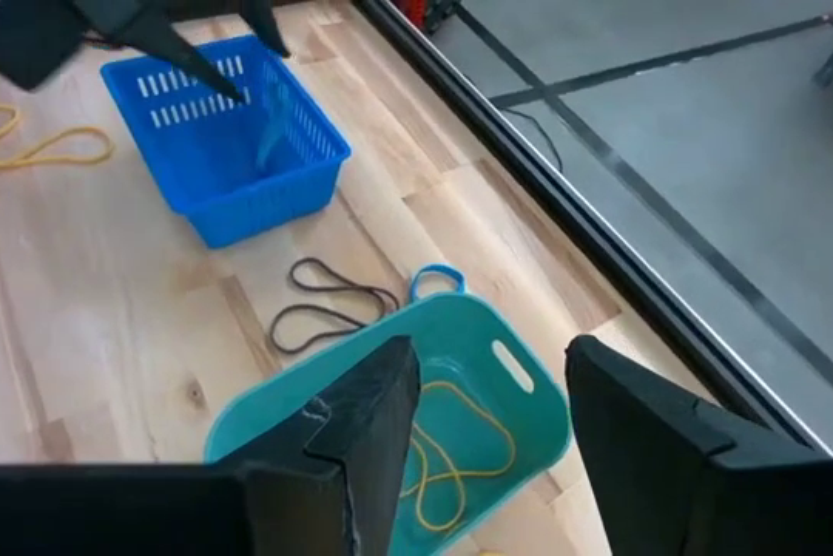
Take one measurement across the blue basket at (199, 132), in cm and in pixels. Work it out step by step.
True span ≈ 11.4 cm
Edges: (150, 168), (304, 91)
Span in the image = √((304 - 150)² + (168 - 91)²) = 172 px
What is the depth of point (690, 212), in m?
1.665
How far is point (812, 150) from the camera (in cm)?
198.1
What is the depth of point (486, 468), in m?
0.274
